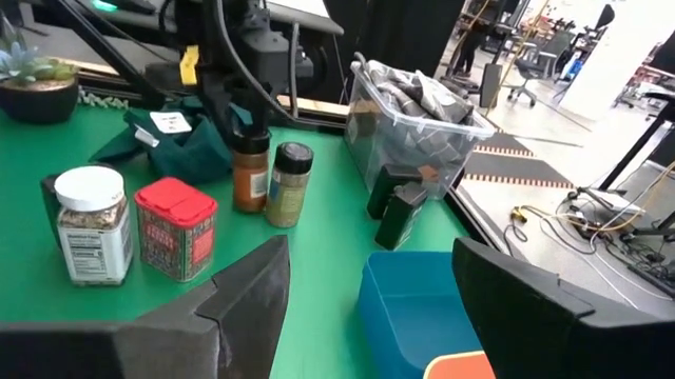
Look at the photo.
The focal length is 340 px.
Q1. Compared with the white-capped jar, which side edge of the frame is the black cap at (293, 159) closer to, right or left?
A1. right

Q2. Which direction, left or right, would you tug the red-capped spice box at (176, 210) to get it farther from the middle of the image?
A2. left

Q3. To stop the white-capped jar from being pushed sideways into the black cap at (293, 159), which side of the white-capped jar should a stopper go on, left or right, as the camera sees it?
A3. right

